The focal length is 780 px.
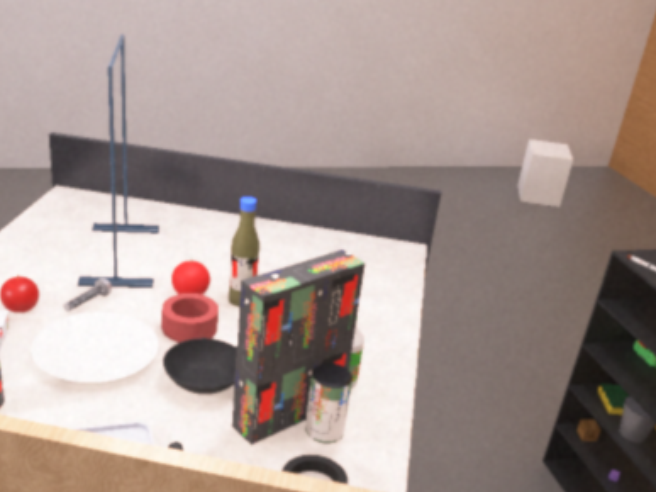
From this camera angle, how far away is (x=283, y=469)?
3.846ft

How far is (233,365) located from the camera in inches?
55.34

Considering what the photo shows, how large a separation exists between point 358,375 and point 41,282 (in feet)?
2.341

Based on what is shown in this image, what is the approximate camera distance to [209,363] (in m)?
1.420

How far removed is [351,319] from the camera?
1.289m

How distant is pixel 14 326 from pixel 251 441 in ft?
1.826

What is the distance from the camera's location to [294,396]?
1.268 metres

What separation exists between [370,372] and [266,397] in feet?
0.997

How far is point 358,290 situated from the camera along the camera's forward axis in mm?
1269

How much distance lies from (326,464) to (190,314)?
50.1cm

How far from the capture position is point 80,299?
153.5 centimetres

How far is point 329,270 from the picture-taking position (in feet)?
3.978

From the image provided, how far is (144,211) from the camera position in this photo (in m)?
1.994

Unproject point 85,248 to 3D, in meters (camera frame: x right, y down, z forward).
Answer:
(-0.562, 0.005, 1.779)

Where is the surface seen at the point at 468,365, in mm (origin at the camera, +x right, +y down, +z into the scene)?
(468, 399, 2612)

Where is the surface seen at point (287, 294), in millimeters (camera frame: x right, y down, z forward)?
(-60, 72, 1154)
